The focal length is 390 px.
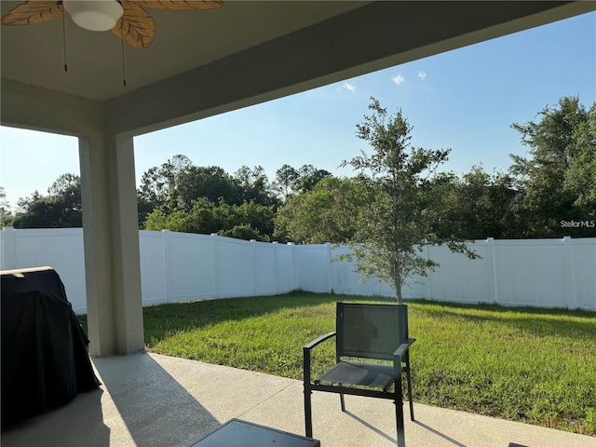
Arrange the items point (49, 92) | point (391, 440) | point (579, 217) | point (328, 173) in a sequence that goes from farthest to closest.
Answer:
point (328, 173), point (49, 92), point (579, 217), point (391, 440)

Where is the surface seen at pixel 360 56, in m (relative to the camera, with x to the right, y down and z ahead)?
(0.36, -0.95, 2.21)

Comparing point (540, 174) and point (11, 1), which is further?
point (540, 174)

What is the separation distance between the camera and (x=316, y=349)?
11.6 feet

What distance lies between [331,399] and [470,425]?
0.84 meters

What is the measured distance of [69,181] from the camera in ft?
21.7

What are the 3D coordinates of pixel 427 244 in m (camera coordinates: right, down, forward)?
(1.21, 0.20, 3.62)

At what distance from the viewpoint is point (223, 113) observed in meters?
3.05

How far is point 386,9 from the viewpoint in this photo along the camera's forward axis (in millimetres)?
2111

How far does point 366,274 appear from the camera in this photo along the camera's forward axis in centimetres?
400

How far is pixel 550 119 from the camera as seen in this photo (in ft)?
9.56

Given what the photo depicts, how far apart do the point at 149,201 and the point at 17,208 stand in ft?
9.59

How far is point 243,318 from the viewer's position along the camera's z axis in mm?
4879

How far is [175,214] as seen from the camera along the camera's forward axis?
792 cm

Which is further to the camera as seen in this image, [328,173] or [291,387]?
[328,173]

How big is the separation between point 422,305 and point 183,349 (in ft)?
7.65

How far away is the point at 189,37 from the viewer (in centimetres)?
253

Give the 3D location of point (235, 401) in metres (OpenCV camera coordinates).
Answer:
(-0.42, 1.19, 2.59)

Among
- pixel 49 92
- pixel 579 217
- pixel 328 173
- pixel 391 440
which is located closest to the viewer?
pixel 391 440

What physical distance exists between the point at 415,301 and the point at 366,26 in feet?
8.28

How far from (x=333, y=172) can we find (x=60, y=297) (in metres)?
2.71

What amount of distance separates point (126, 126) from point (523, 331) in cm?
389

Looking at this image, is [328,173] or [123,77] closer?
[123,77]
